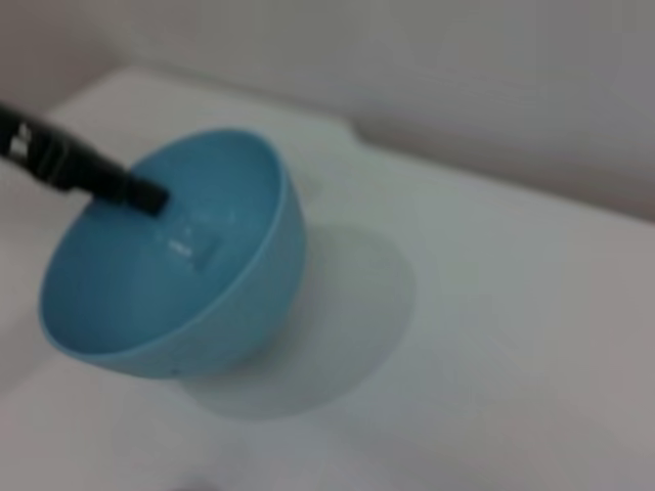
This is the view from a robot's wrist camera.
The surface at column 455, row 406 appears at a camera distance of 14.8 inches.
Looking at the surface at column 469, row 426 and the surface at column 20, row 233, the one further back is the surface at column 20, row 233.
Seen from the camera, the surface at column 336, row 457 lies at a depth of 14.5 inches.
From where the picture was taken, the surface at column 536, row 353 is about 15.3 inches away.
